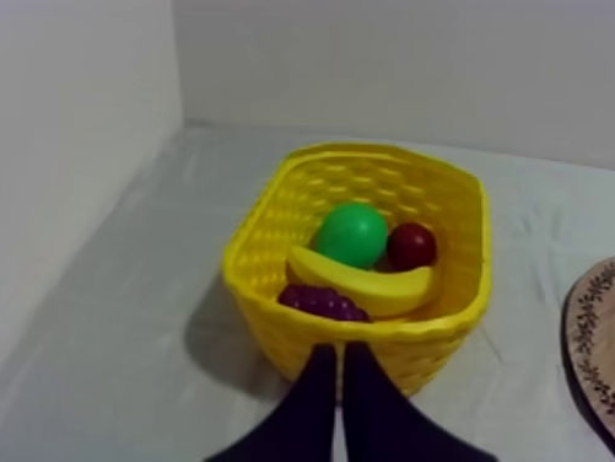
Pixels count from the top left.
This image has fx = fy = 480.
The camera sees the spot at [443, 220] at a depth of 45.6 cm.
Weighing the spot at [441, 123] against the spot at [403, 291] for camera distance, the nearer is the spot at [403, 291].
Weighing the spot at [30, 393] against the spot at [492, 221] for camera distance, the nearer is the spot at [30, 393].
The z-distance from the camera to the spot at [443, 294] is 41.5 cm.
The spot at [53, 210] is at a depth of 47.2 cm.
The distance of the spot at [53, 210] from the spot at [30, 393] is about 20.2 cm.
